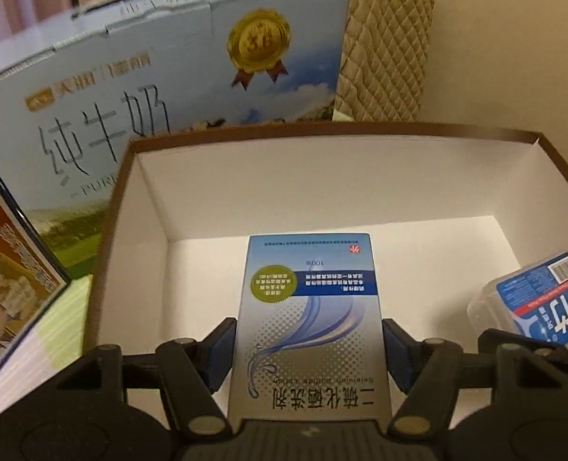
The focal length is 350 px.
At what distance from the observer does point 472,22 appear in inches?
23.37

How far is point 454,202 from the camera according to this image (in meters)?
0.305

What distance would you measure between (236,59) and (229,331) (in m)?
0.175

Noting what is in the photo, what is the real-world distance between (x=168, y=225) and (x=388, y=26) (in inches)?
20.05

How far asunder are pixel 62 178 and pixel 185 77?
109mm

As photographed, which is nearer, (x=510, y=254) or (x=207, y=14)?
(x=207, y=14)

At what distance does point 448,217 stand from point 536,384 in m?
0.282

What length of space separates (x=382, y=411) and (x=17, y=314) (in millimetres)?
288

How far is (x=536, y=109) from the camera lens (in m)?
0.606

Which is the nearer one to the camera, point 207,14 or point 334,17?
point 207,14

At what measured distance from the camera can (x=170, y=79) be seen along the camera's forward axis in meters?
0.202

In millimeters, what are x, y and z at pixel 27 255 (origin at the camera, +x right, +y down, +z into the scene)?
(-204, 18, 222)

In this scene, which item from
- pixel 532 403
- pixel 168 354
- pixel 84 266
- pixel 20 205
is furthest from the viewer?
pixel 84 266

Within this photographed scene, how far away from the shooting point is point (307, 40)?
22.7cm

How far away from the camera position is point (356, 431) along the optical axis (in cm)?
5.7

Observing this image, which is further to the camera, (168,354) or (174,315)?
(174,315)

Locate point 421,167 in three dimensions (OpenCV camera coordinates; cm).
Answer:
(11.1, -5.2, 26.5)

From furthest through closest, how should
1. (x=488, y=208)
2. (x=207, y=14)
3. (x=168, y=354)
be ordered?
(x=488, y=208), (x=207, y=14), (x=168, y=354)

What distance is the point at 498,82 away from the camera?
636 millimetres

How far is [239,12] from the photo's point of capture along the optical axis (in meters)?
0.188

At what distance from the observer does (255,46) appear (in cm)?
21.2

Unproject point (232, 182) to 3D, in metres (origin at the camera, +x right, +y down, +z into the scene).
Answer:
(-0.039, -0.036, 0.260)

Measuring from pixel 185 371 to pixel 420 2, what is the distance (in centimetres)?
70.8
